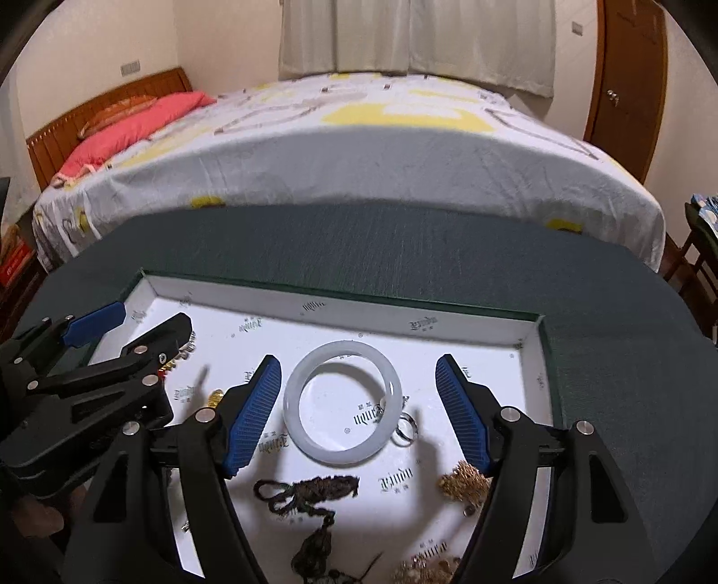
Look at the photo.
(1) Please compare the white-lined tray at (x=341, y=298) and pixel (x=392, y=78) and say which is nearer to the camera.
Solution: The white-lined tray at (x=341, y=298).
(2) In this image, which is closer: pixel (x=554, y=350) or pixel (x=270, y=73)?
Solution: Pixel (x=554, y=350).
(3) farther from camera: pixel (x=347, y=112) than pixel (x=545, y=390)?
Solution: Yes.
